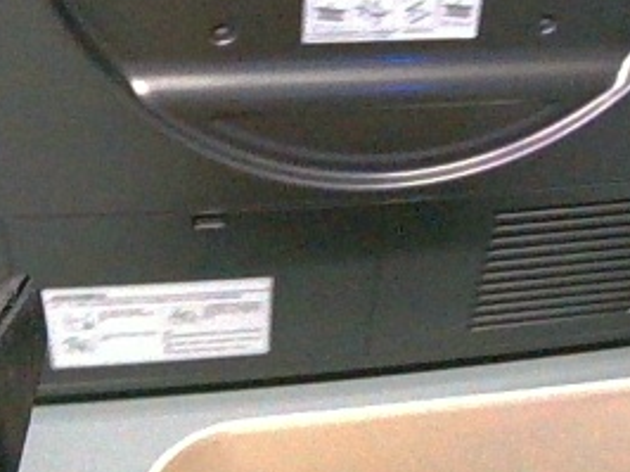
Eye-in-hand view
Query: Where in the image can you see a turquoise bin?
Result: Not found
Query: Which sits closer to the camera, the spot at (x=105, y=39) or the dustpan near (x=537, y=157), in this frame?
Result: Not in this picture
Query: Where in the image can you see a dark grey dryer?
Result: (x=358, y=221)
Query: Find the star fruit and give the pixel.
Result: Not in this picture
